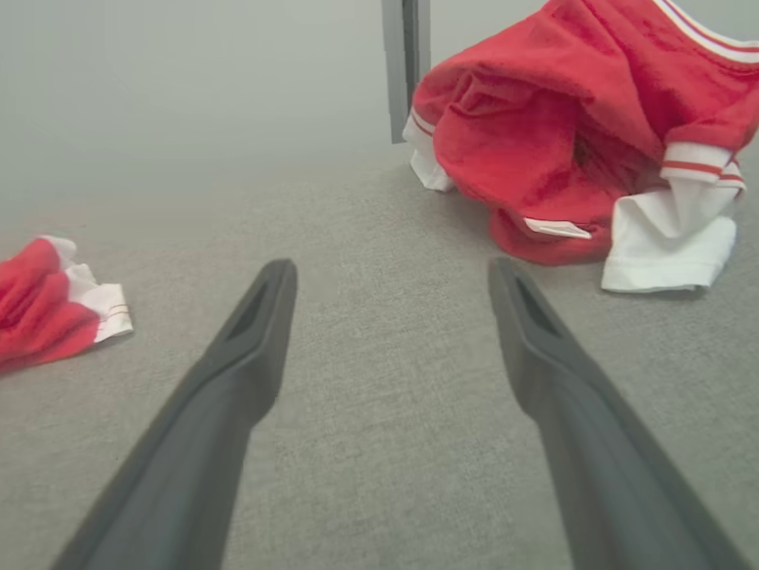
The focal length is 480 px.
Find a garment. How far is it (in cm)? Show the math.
Location: (558, 128)
Edge pixels: (483, 203), (730, 39)
Size in the image = sqrt((730 - 483)**2 + (203 - 39)**2) = 296 px
True size ~ 15.7 cm
Distance from the camera = focal length * true size / size in the image = 480 * 15.7 / 296 = 25.5 cm
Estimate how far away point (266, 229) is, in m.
0.325
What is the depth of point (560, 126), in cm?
25.2
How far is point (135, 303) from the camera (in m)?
0.267
